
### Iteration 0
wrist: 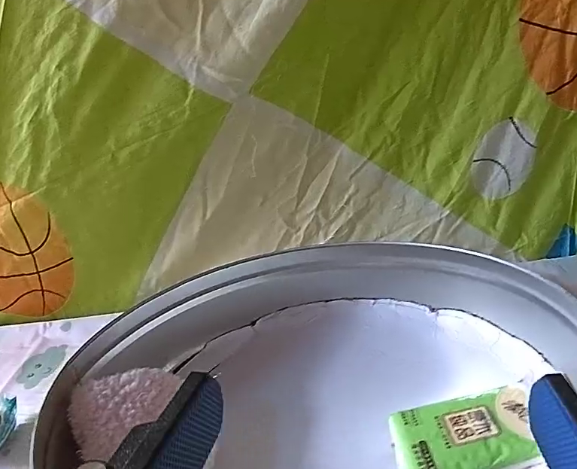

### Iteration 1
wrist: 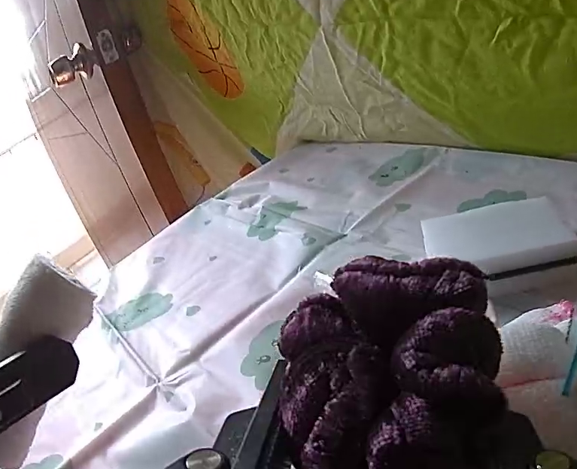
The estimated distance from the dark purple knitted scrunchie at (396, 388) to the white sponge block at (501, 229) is 19.0 centimeters.
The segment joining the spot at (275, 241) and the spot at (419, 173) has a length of 14.0 centimeters.
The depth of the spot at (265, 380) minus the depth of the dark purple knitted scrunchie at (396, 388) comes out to 15.5 centimeters.
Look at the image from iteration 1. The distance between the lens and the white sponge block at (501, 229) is 24.3 centimeters.
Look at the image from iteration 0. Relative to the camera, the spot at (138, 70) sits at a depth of 32.5 centimeters.
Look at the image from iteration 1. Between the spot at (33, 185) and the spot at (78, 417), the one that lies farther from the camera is the spot at (33, 185).
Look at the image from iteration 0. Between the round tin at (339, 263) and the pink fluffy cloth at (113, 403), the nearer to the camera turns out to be the pink fluffy cloth.
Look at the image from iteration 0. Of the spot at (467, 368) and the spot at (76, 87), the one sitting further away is the spot at (76, 87).
